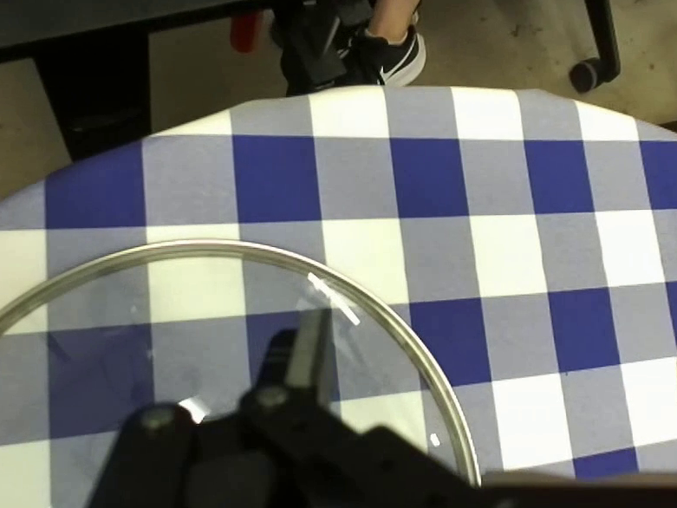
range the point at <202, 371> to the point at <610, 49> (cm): 113.1
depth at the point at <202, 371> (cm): 28.6
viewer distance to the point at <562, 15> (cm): 125.2
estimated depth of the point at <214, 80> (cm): 105.2
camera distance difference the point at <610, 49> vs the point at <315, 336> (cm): 102.2
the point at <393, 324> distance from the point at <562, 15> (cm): 116.1
